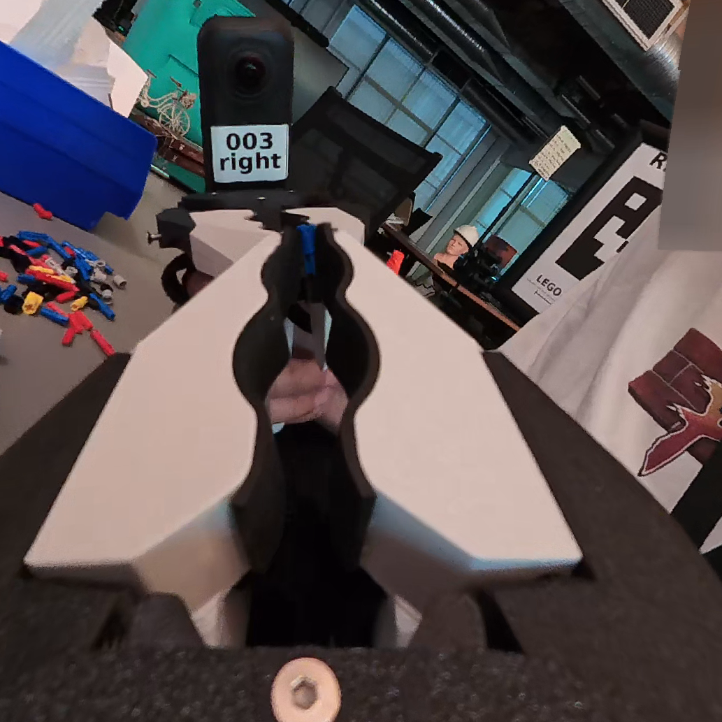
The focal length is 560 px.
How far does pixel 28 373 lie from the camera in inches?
10.52

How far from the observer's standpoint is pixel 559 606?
2.59 inches

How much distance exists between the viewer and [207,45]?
0.237m

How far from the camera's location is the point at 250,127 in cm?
26.7

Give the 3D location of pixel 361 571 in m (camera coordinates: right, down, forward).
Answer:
(-0.002, 0.098, 0.282)

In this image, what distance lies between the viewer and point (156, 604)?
6.1 centimetres

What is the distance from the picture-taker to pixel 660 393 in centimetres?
31.2

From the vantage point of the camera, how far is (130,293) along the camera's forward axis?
1.351 ft

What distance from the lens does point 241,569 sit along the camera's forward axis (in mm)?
73

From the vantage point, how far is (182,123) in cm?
117.9
